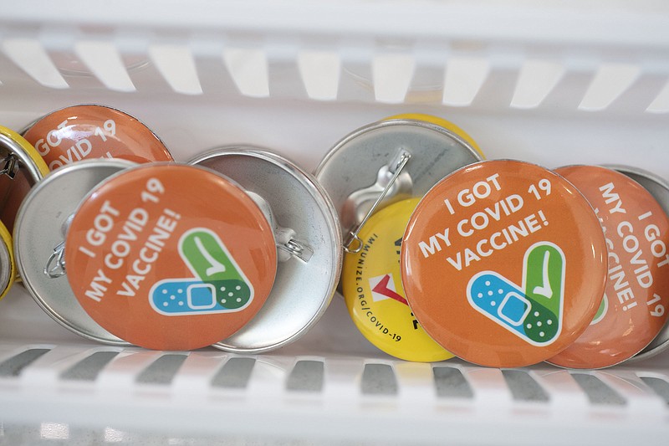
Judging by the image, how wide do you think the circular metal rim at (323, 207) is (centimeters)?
Best guess: 5.0 cm.
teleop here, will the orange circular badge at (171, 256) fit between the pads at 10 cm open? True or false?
True
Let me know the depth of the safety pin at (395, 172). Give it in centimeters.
About 25.7 cm from the camera.
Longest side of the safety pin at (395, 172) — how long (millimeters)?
Looks like 34 mm.
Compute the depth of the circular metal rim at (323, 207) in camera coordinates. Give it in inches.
9.6 in, roughly.
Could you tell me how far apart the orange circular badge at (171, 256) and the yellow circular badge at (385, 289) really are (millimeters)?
Somewhere around 64 mm.
